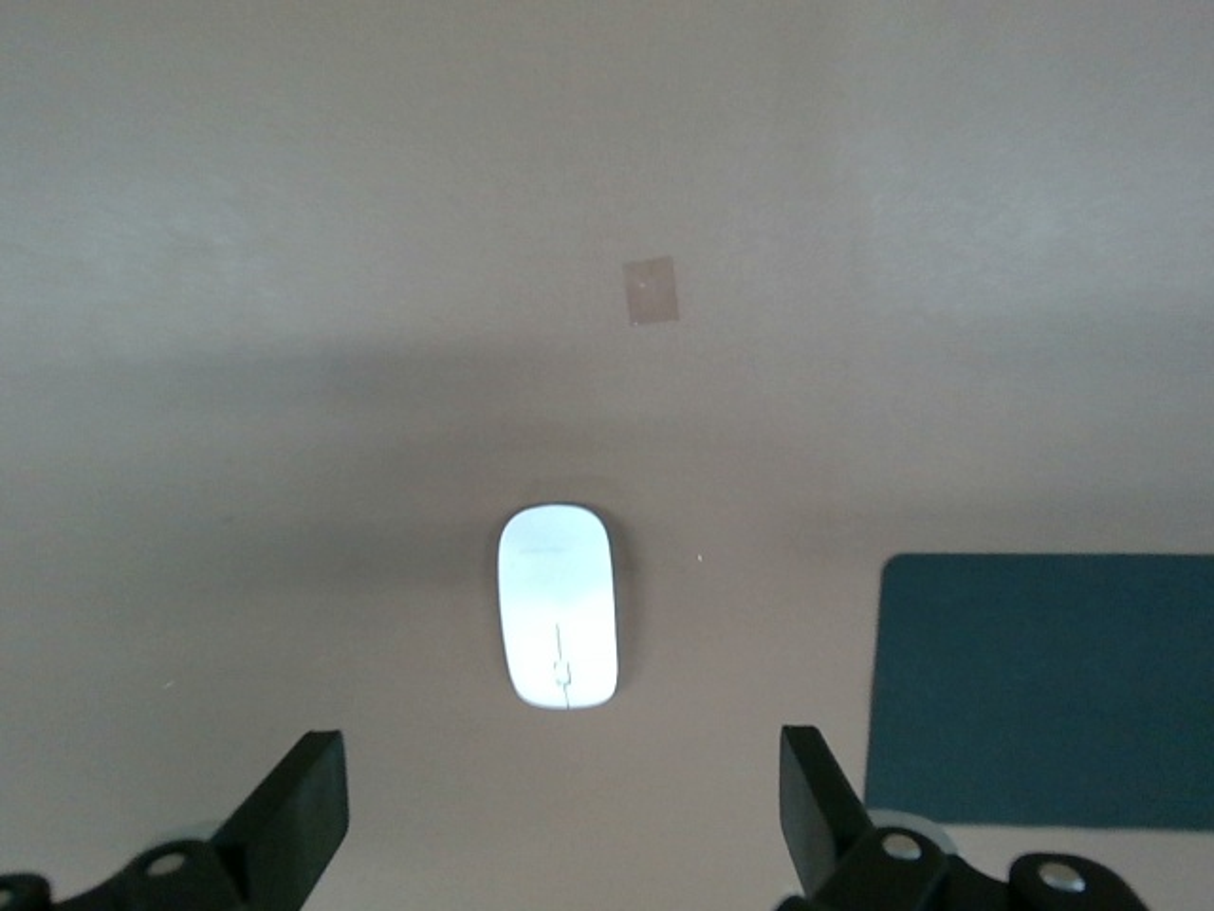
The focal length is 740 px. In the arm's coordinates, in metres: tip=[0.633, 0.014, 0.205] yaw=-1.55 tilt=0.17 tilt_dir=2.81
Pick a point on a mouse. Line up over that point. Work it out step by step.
Mouse: at (556, 608)
Going straight down, the gripper lands at: (617, 482)
Offset right in the image ≈ -0.031 m
Offset up in the image ≈ -0.061 m
Image right, in the arm's axes = (cos(yaw), sin(yaw)) = (cos(-1.55), sin(-1.55)) = (0.021, -1.000)
Image up, in the arm's axes = (-sin(yaw), cos(yaw)) = (1.000, 0.021)
Move = offset right × image right + offset up × image up = -0.031 × (0.021, -1.000) + (-0.061) × (1.000, 0.021) = (-0.062, 0.030) m
Goal = tip + move = (0.633, 0.014) + (-0.062, 0.030) = (0.571, 0.044) m
Length of the move = √((-0.062)² + 0.030²) = 0.069 m
Lined up to begin with (within 0.02 m)? 0.069 ≥ 0.02, so no
